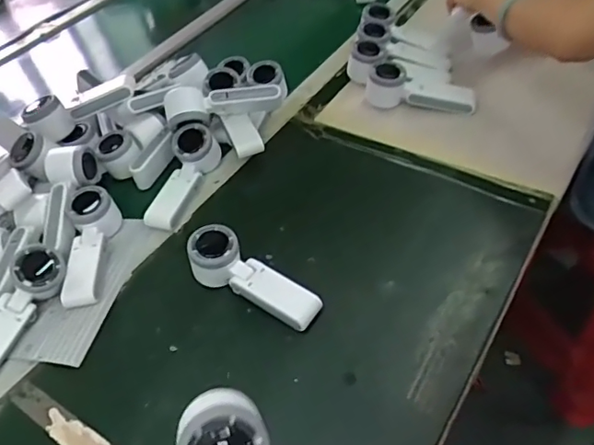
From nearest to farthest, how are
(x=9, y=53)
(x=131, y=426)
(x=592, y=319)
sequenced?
(x=131, y=426)
(x=592, y=319)
(x=9, y=53)

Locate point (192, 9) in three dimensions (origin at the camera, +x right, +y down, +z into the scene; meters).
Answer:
(-0.252, -0.516, 1.292)

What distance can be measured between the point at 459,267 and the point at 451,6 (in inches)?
17.86

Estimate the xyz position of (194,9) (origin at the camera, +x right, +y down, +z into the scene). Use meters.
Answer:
(-0.247, -0.515, 1.290)

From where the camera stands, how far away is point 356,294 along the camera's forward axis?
627 millimetres

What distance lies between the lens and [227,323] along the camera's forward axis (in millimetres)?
605

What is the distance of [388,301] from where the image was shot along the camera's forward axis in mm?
596

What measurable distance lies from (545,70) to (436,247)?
1.184 ft

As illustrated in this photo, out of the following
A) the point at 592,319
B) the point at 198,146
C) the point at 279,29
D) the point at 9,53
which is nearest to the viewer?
the point at 198,146

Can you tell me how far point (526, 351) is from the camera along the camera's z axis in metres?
1.208

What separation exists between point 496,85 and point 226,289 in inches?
21.66

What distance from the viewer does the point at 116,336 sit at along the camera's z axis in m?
0.598

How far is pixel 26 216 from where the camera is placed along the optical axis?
0.696 m

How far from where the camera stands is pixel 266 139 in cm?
82.6

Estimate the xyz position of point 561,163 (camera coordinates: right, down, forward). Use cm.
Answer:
(36.6, -8.2, 74.0)

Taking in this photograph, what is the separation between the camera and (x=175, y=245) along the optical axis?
2.244 feet

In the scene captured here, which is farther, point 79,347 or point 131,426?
point 79,347

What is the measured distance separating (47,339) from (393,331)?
38.5 centimetres

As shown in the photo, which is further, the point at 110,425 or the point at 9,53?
the point at 9,53

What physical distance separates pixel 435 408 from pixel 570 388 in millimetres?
842

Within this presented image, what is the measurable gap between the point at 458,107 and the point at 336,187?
22.4 cm

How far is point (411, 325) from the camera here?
0.575 meters

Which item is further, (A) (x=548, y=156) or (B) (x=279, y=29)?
(B) (x=279, y=29)
